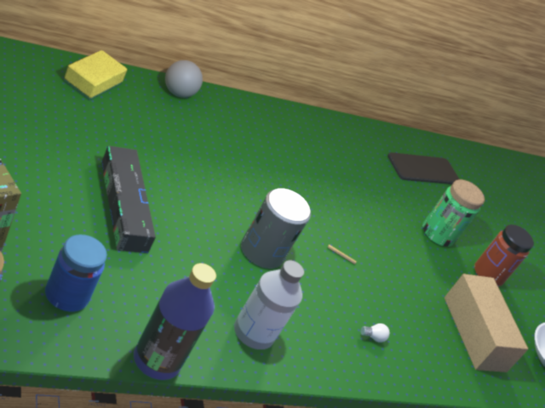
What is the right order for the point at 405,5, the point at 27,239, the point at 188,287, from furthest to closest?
the point at 405,5 > the point at 27,239 > the point at 188,287

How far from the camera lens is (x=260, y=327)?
51.88 inches

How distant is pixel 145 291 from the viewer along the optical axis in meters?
1.339

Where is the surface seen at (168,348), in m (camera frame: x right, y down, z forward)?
(-0.132, 0.183, 1.196)

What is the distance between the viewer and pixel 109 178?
57.05 inches

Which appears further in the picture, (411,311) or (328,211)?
(328,211)

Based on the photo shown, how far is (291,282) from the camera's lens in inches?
50.46

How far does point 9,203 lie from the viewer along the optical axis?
3.677ft

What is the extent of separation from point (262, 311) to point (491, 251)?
1.763 ft

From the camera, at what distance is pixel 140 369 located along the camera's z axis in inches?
48.61

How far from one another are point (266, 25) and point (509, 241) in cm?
58.3

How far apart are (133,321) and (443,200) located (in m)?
0.647

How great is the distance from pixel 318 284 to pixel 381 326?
12.3 cm

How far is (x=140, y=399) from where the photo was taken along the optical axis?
2115 mm

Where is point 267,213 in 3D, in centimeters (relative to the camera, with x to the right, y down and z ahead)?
(-0.7, 1.5, 141.8)

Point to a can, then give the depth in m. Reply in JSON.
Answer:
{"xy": [275, 228], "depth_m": 1.419}

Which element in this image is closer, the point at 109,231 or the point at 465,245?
the point at 109,231

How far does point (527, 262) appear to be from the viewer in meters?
1.789
